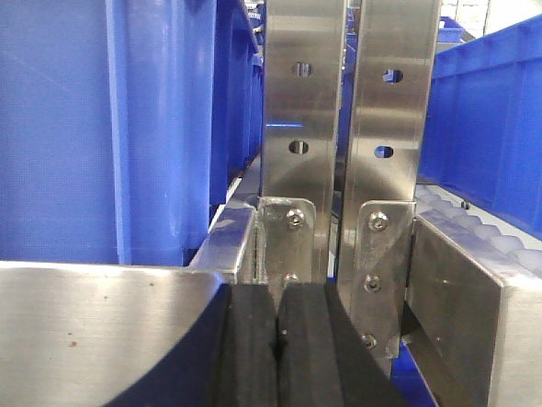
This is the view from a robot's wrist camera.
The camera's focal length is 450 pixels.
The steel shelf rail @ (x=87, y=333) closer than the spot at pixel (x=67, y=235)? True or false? true
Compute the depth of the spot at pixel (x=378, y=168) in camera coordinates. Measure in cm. 29.9 centimetres
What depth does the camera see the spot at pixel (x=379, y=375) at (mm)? 78 millimetres
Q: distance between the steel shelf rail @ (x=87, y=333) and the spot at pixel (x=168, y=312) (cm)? 3.2 centimetres
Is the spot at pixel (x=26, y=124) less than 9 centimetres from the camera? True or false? false
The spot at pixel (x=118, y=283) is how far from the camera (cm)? 18.8 centimetres
